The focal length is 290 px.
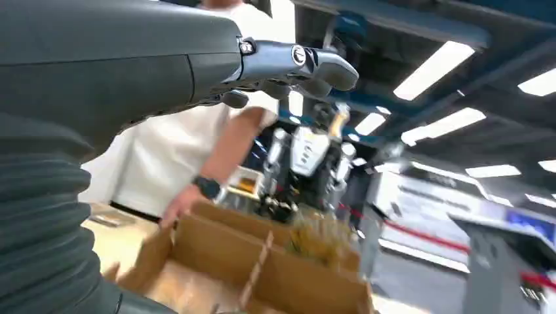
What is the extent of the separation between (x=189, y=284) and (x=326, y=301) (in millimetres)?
127

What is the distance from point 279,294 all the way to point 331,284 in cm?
4.9

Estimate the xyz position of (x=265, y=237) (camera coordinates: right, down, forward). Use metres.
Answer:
(-0.012, 0.082, 0.297)

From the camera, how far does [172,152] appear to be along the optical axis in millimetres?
706

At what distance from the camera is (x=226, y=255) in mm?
279

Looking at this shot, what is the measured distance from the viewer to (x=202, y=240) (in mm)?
286

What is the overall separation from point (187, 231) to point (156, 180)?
47.1 centimetres

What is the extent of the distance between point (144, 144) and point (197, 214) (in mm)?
485

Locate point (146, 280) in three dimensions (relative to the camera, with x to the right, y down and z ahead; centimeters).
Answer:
(-11.7, 10.9, 25.3)

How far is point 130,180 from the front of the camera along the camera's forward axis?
718mm

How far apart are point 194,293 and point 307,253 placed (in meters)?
0.108

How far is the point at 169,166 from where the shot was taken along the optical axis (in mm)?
712

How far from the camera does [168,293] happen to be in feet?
0.814

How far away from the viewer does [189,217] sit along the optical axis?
0.292 m

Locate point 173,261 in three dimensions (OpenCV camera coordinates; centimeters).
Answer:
(-10.6, 10.5, 29.0)

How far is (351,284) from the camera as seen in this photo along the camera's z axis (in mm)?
248

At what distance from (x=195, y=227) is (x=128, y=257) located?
0.712ft

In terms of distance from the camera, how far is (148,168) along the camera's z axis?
71.2 centimetres
